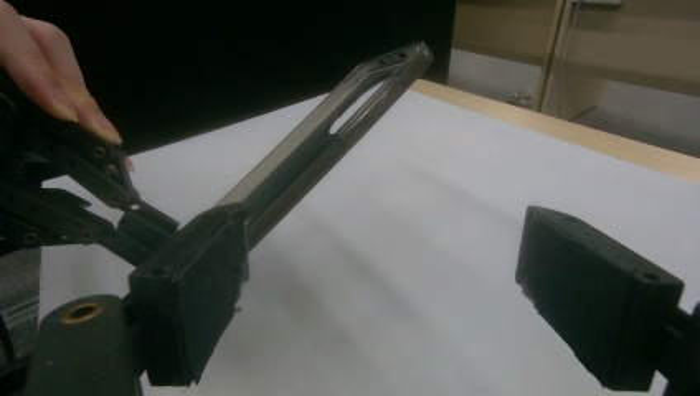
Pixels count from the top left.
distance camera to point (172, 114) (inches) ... 34.6
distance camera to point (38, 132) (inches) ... 6.3
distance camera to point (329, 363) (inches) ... 8.3
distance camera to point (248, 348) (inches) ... 8.8
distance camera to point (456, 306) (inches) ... 9.4
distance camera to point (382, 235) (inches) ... 11.8
